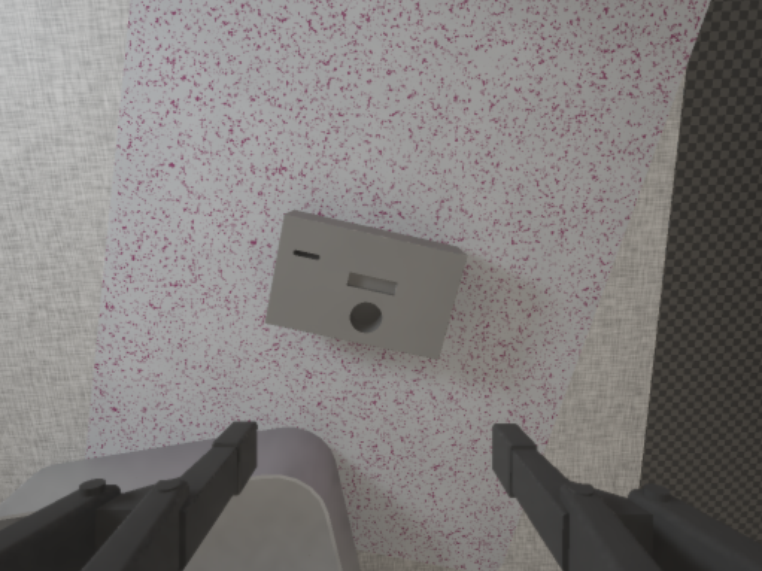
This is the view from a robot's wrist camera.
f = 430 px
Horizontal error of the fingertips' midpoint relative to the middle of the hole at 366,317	2.6 centimetres
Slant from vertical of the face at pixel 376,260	90°
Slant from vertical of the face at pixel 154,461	0°
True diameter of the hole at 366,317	2.4 centimetres
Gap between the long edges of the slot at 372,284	1.1 centimetres
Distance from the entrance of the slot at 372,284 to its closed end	0.6 centimetres
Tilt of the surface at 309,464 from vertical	0°
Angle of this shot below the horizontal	75°
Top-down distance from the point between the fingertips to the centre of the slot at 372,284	0.2 centimetres
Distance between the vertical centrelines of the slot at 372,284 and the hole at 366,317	2.6 centimetres
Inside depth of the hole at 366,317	2.1 centimetres
